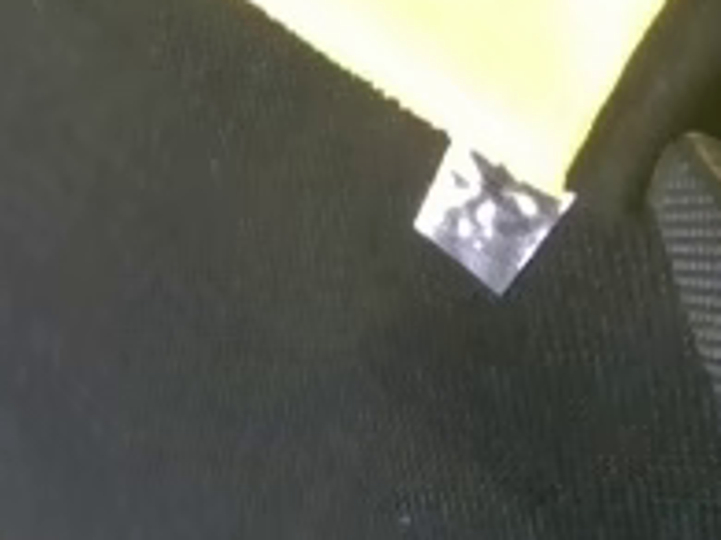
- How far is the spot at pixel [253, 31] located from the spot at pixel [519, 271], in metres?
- ~0.057 metres.
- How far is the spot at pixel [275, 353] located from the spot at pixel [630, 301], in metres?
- ~0.065 metres.
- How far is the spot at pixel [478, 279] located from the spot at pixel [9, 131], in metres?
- ~0.101 metres.
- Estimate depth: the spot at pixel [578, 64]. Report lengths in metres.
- ~0.169 metres.
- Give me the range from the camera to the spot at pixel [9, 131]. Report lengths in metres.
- ~0.235 metres.
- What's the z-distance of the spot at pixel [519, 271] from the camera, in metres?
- ~0.191 metres.
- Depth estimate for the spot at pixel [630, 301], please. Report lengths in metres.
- ~0.184 metres.
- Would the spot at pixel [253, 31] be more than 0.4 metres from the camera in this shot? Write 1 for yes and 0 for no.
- 0
